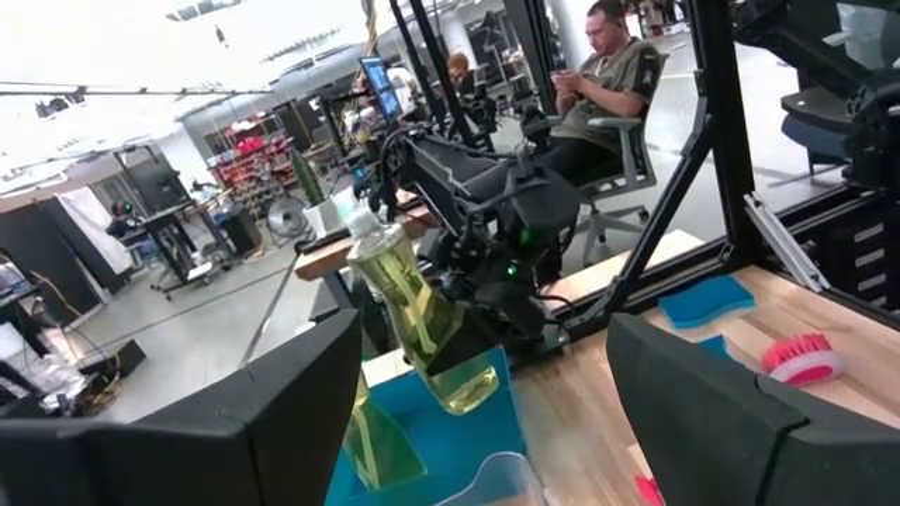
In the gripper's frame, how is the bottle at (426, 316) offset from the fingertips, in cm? Shift 3.7 cm to the left, 15.1 cm down and 30.3 cm forward.
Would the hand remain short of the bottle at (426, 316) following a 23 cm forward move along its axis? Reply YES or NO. YES
